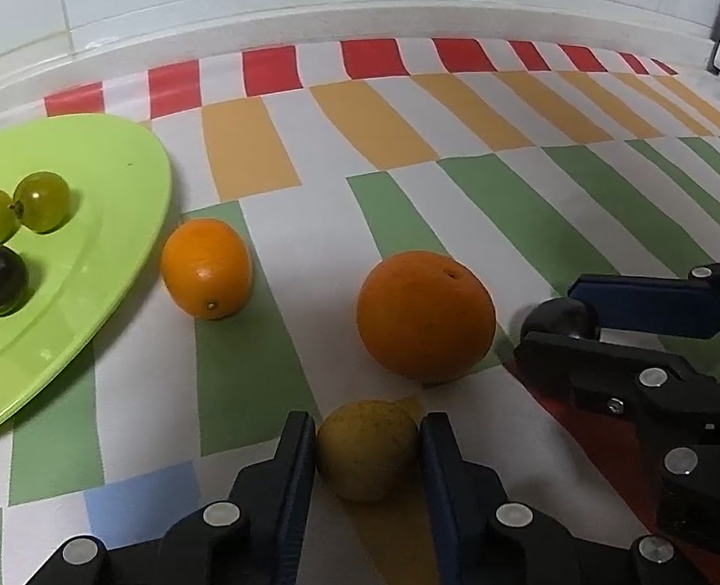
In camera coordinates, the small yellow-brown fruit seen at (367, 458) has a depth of 10.6 centimetres.
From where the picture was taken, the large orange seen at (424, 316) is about 12.6 centimetres away.
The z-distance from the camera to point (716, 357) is 15.3 centimetres.
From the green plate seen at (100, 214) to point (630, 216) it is 25.1 centimetres.
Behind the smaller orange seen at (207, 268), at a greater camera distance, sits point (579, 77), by 19.6 centimetres.
